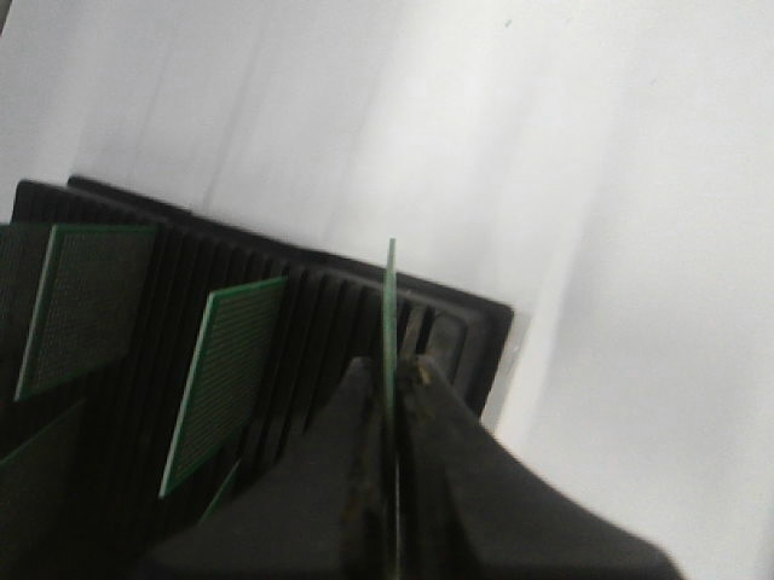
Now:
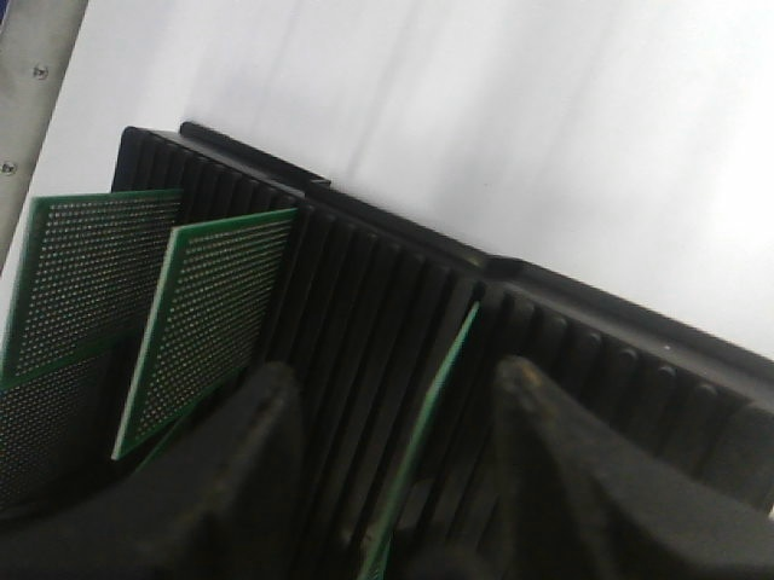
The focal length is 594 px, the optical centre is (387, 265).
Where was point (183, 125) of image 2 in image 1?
[70, 179]
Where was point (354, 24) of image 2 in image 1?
[202, 92]
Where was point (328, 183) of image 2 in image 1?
[188, 212]
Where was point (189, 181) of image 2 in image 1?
[73, 217]
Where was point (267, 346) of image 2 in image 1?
[142, 334]
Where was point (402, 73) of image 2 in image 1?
[238, 125]
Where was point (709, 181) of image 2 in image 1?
[438, 185]
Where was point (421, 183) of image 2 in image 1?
[258, 204]
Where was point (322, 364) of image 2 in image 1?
[183, 340]
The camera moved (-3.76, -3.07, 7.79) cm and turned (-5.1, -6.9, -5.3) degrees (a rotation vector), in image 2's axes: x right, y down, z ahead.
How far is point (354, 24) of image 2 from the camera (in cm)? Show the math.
In image 1: (202, 92)
Lens distortion: small
With the camera's turn undone = (202, 92) rotated by (5.1, 6.9, 5.3) degrees = (292, 25)
Parallax in x = 292 - 354 = -62 px
Pixels from centre = 292 - 387 = -95 px
Depth = (focal length · move right - pixels from centre · move ahead) / parallax = (594 · (-3.76) - (-95) · 7.79) / (-62) = (-2233.44 - (-740.05)) / (-62) = -1493.39 / (-62) = 24.1 cm
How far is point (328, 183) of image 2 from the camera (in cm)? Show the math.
In image 1: (188, 212)
Lens distortion: small
With the camera's turn undone = (188, 212) rotated by (5.1, 6.9, 5.3) degrees = (271, 146)
Parallax in x = 271 - 328 = -57 px
Pixels from centre = 271 - 387 = -116 px
Depth = (focal length · move right - pixels from centre · move ahead) / parallax = (594 · (-3.76) - (-116) · 7.79) / (-57) = (-2233.44 - (-903.64)) / (-57) = -1329.8 / (-57) = 23.3 cm
